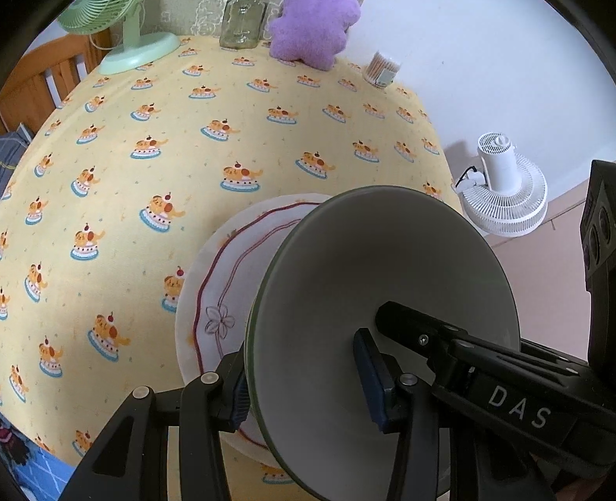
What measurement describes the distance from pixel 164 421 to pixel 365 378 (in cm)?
8.1

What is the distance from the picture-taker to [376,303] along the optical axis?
0.12 m

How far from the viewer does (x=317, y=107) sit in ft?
0.97

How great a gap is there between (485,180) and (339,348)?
2.118 feet

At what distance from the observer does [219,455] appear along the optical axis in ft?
0.14

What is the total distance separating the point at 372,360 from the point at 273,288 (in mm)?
56

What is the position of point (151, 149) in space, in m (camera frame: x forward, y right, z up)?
(0.199, -0.165, 0.111)

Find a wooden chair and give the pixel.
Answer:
[42,84]

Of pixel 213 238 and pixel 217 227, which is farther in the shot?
pixel 217 227

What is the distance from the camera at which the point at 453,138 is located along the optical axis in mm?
574

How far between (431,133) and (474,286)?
0.40 meters

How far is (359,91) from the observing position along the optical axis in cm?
35.2

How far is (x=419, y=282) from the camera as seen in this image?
0.389 feet

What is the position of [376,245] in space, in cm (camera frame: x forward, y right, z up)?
(11.1, 3.2, 0.3)

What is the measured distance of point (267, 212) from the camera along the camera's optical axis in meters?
0.15

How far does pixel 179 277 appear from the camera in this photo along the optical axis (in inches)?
6.68

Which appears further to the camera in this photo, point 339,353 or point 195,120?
point 195,120

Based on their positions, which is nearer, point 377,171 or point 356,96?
point 377,171
